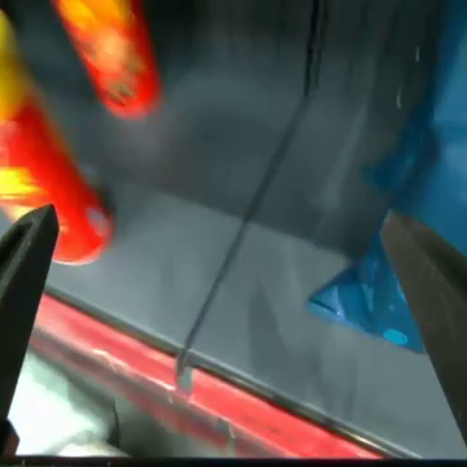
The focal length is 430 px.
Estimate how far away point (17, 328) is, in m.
0.09
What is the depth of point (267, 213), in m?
0.37
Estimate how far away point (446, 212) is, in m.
0.22
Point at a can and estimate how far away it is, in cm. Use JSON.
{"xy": [107, 26], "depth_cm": 35.2}
